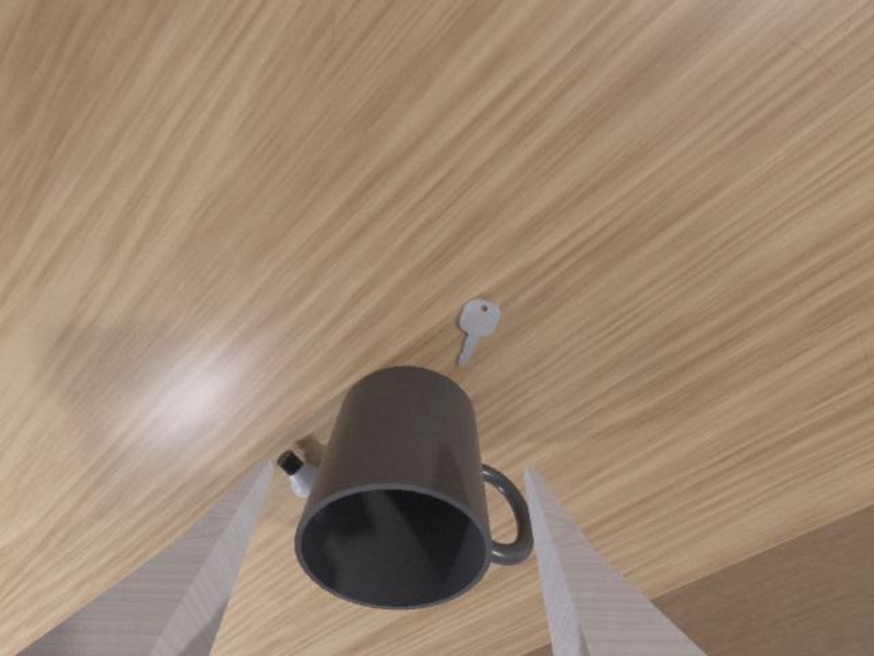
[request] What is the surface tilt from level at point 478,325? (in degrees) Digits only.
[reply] 0
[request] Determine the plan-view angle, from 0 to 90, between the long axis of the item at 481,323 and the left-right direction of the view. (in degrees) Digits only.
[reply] 72
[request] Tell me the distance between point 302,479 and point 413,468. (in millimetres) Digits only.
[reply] 125
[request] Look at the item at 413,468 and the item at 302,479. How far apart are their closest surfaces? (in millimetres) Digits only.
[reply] 25
